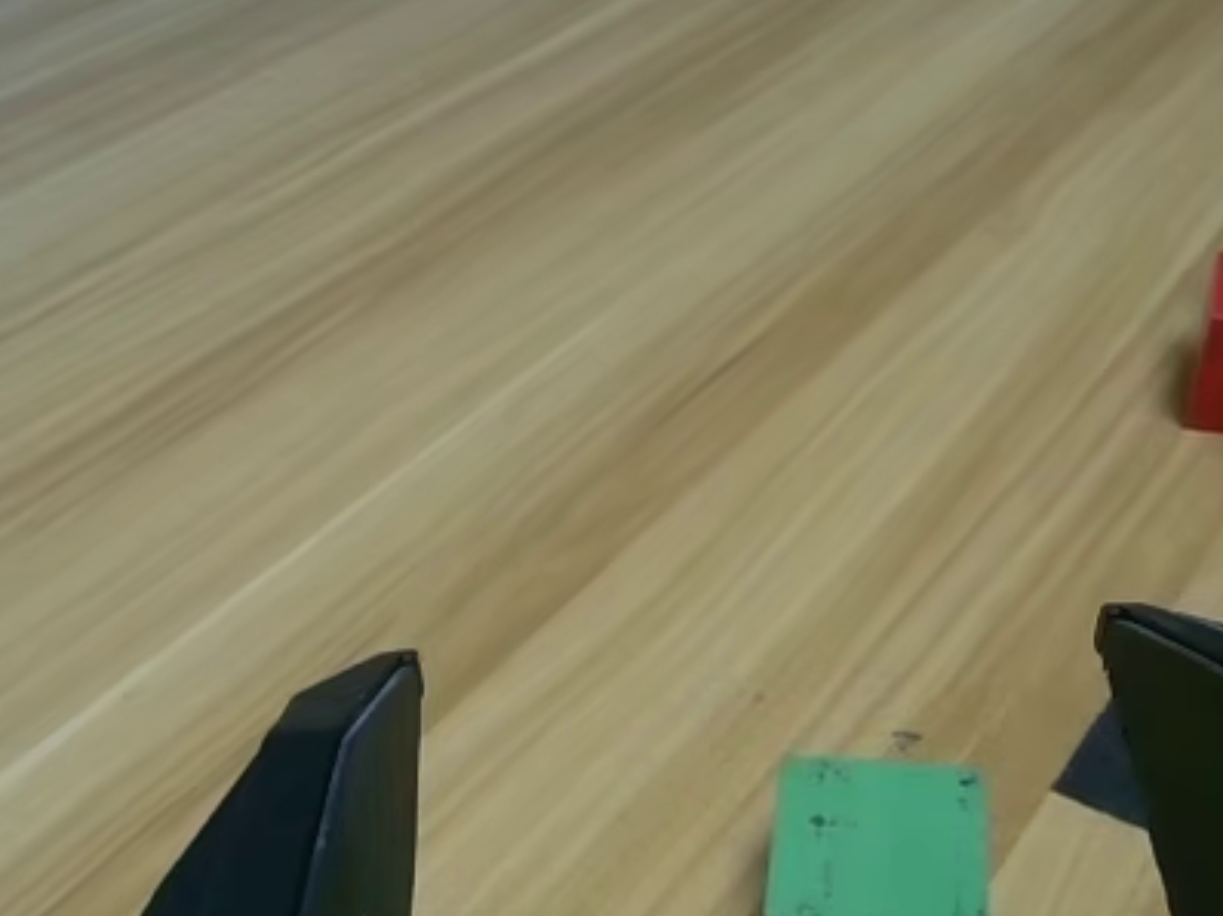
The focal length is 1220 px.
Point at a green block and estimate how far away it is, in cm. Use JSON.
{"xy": [877, 896], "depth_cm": 22.8}
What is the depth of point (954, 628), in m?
0.33
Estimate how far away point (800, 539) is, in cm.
35.6
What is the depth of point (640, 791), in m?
0.30
